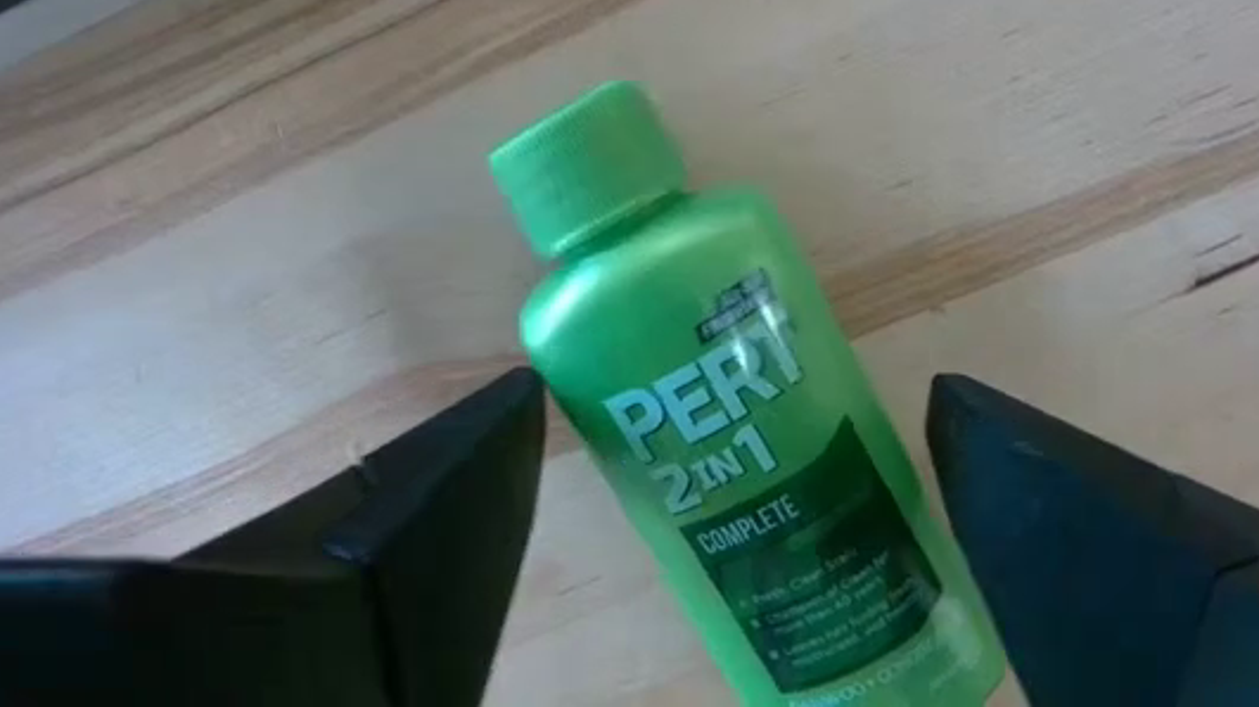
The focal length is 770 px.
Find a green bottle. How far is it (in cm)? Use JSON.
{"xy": [688, 347], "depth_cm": 8.9}
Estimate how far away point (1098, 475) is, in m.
0.073
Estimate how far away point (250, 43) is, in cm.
10.8
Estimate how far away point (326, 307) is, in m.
0.115
